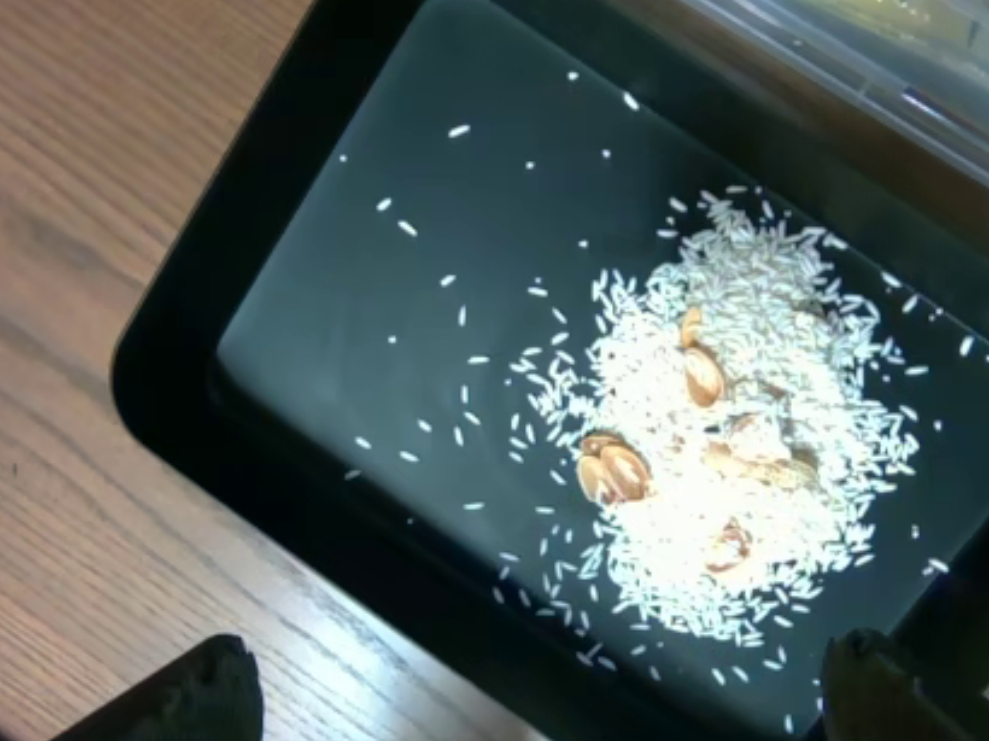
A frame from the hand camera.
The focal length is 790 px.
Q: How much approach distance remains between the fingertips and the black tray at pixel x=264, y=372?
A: 18.5 cm
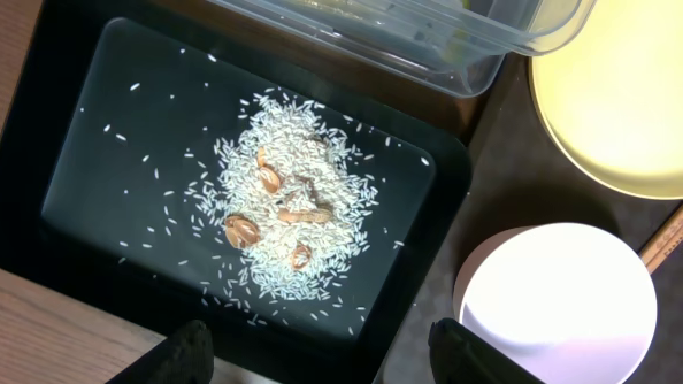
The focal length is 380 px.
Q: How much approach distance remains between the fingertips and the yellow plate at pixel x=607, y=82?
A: 19.4 cm
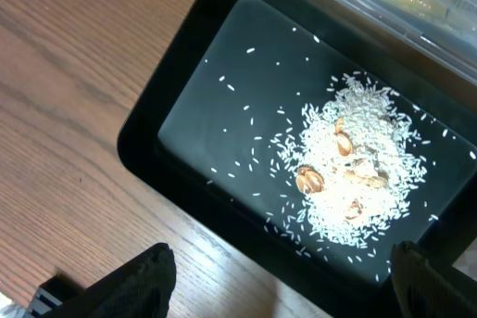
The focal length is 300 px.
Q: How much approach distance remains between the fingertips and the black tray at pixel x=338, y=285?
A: 12.3 cm
